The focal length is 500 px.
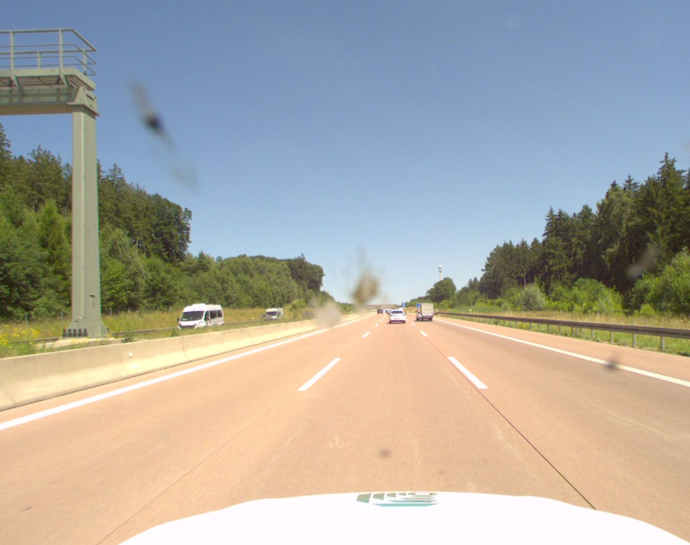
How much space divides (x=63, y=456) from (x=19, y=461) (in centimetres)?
39

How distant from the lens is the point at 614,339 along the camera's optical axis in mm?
19654

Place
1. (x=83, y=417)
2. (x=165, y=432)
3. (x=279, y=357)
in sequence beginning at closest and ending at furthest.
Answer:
(x=165, y=432)
(x=83, y=417)
(x=279, y=357)

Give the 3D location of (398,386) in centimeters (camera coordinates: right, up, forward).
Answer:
(108, -221, 948)

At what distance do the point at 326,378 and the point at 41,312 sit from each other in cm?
4867

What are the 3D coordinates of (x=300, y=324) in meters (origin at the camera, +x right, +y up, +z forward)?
(-2.87, -3.63, 34.66)

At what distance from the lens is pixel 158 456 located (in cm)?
537

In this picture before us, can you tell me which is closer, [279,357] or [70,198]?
[70,198]

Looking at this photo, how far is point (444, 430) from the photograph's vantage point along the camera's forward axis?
19.4 ft

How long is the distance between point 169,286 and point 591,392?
7717 cm

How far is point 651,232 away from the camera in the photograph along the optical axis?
241 feet

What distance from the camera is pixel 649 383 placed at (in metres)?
8.80

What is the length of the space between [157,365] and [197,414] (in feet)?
22.5

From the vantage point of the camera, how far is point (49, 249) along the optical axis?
56.8 metres

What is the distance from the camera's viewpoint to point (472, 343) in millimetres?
20037

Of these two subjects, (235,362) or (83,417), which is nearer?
(83,417)

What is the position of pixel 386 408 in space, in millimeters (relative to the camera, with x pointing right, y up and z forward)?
(658, -2064, 7407)

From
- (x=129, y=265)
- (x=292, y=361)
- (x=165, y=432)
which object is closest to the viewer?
(x=165, y=432)

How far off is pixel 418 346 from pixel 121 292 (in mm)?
55934

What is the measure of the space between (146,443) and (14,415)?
3507 mm

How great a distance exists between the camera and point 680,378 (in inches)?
366

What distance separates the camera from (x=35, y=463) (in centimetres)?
534

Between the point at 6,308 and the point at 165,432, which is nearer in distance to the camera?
the point at 165,432
